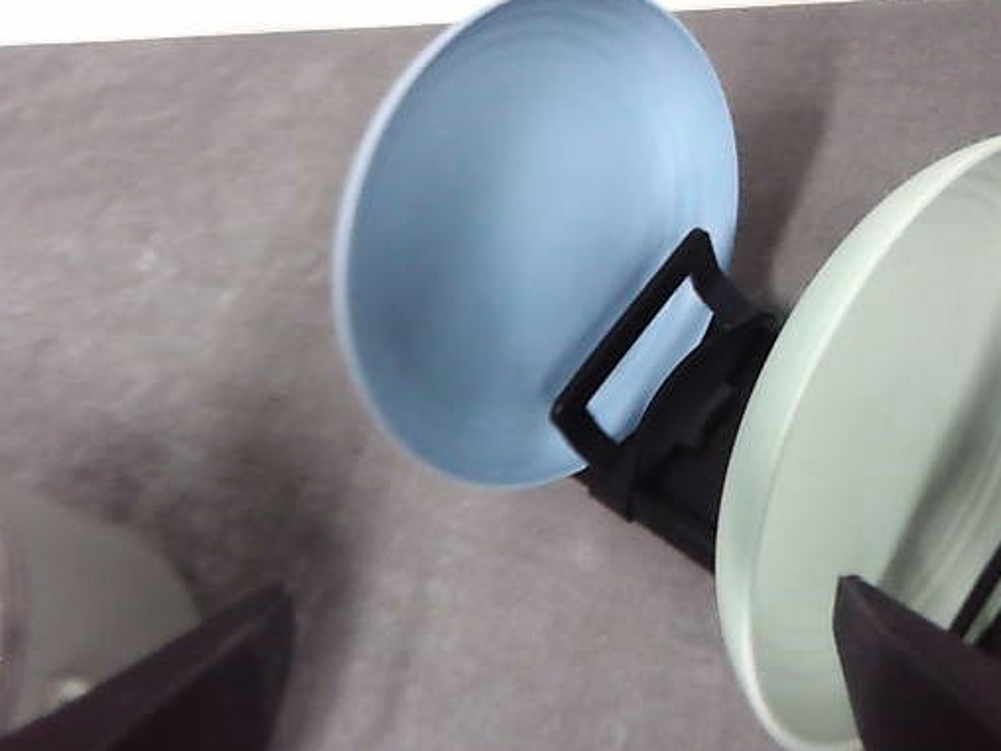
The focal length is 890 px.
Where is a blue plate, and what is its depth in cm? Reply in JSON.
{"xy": [544, 152], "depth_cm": 36.1}
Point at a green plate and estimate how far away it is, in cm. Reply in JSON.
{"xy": [934, 367], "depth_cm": 29.9}
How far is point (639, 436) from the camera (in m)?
0.41
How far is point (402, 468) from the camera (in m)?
0.46
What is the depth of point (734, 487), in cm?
23.1
